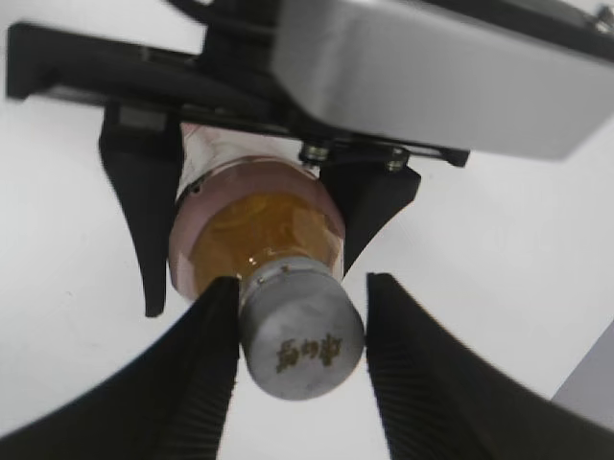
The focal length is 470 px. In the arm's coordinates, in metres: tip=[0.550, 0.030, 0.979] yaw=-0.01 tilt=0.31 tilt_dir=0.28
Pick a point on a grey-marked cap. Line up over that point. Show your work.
Grey-marked cap: at (302, 340)
Going straight down, the gripper lands at: (304, 311)
Offset right in the picture ~ -0.006 m
Offset up in the picture ~ 0.003 m
Picture right, in the arm's axes = (cos(yaw), sin(yaw)) = (cos(-0.01), sin(-0.01)) = (1.000, -0.010)
Picture up, in the arm's axes = (-sin(yaw), cos(yaw)) = (0.010, 1.000)
Move = offset right * picture right + offset up * picture up = -0.006 * (1.000, -0.010) + 0.003 * (0.010, 1.000) = (-0.006, 0.003) m
New position = tip + move = (0.550, 0.030) + (-0.006, 0.003) = (0.544, 0.033) m
Distance to move = sqrt((-0.006)**2 + 0.003**2) = 0.007 m
Already lined up (within 0.02 m)? 0.007 < 0.02, so yes
